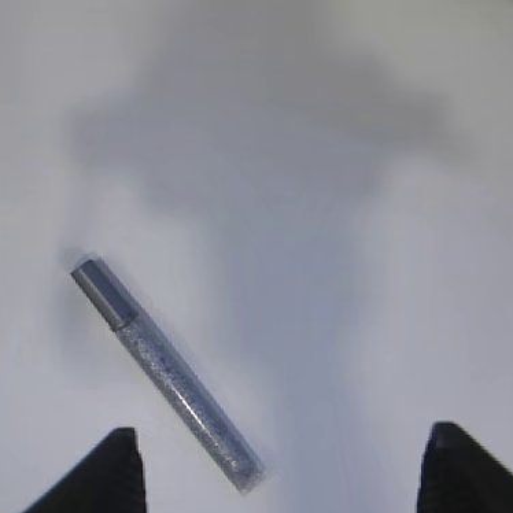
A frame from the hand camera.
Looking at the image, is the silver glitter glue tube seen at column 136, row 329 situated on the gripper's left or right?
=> That's left.
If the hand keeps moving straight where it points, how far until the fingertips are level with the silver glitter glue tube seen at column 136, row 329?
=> Approx. 17.1 cm.
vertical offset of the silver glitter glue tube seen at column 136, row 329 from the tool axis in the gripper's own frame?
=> You'd move 6.2 cm down.
